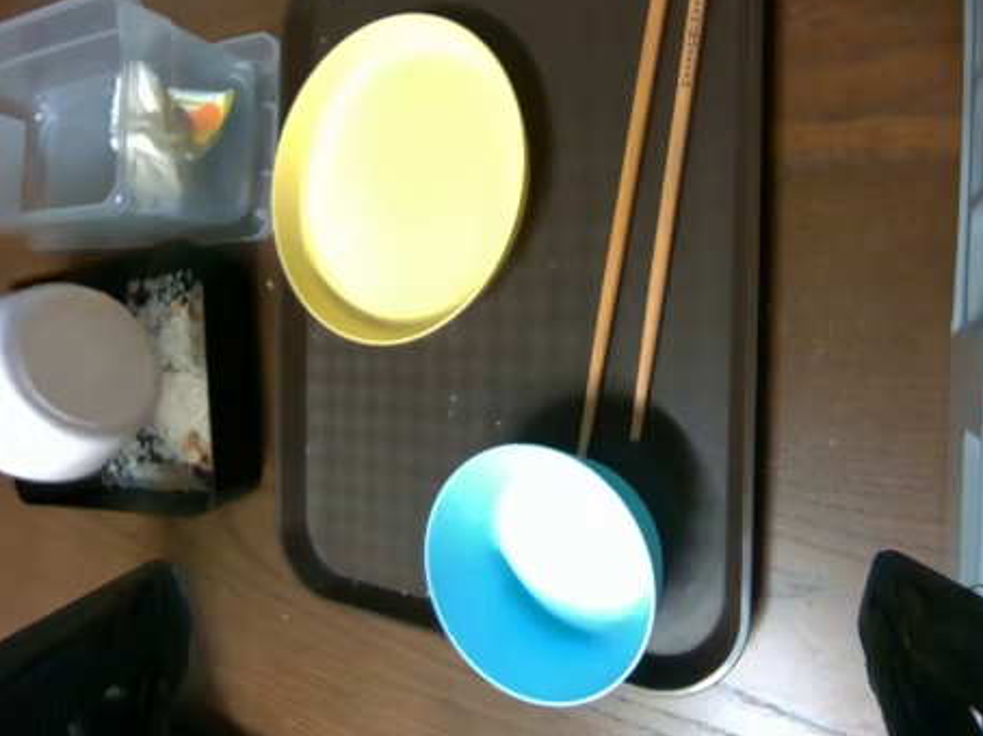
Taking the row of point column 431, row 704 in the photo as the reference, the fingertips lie above it.
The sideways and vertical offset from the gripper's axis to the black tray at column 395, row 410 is 7.1 cm left and 12.9 cm down.
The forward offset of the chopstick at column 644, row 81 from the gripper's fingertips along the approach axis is 28.4 cm.
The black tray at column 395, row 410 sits 32.9 cm from the gripper's fingertips.
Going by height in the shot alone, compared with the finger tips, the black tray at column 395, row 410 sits higher.
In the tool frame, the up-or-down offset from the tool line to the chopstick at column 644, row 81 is 5.4 cm up.
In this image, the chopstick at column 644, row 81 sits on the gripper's right.
